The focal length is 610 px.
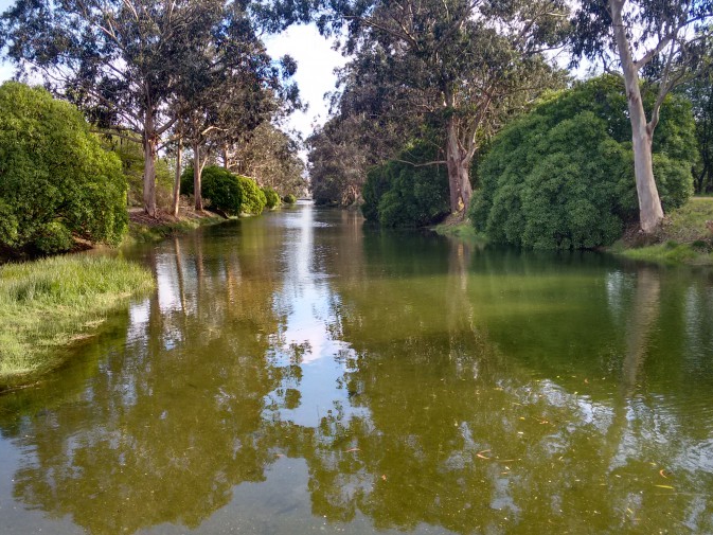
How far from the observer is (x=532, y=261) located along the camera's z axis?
73.4ft

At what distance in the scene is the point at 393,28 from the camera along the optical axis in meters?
34.5

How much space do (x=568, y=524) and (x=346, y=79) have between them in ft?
133

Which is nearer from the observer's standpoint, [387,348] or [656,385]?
[656,385]

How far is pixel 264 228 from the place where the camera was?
4409 centimetres

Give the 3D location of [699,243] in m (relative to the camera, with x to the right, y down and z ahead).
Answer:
(11.61, -0.82, 21.09)

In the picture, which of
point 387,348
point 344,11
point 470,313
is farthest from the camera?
point 344,11

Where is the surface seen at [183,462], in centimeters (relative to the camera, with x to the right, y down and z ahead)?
(-168, 189, 591)

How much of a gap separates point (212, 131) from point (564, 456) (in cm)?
4059

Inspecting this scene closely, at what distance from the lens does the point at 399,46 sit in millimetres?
36595

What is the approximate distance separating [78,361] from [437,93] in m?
31.8

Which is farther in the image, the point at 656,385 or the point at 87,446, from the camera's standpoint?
the point at 656,385

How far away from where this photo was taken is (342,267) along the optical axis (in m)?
21.2

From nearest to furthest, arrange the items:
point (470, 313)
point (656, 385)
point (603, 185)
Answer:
point (656, 385), point (470, 313), point (603, 185)

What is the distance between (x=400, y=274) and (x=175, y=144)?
3300cm

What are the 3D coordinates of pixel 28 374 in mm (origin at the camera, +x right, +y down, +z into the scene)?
(-4649, 1514, 8555)

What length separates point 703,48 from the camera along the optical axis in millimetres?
21734

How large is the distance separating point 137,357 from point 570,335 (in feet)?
24.1

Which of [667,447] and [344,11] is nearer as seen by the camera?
[667,447]

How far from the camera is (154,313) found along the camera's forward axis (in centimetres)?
1324

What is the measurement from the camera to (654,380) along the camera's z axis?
27.2ft

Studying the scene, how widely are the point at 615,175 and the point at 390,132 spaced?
2031 cm

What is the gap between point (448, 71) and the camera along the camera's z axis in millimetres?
31005
